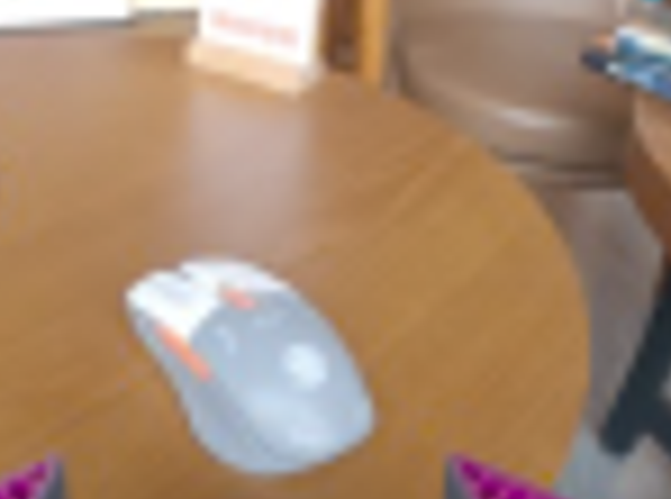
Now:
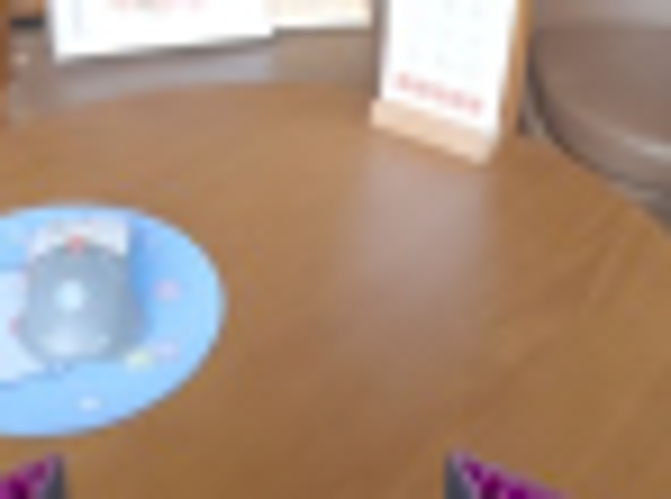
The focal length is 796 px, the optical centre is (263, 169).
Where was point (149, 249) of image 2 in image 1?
out of view
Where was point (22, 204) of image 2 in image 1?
out of view
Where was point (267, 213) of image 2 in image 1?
[59, 133]
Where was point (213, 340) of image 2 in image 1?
out of view
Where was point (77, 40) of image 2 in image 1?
out of view
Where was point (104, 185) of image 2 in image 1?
out of view
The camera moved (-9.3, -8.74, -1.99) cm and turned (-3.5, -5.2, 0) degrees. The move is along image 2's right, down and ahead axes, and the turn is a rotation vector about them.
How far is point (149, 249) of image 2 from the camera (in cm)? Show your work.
In image 1: out of view, so can't triangulate
Estimated depth ≈ 51.3 cm
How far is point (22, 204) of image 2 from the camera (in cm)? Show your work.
In image 1: out of view, so can't triangulate
Estimated depth ≈ 55.1 cm
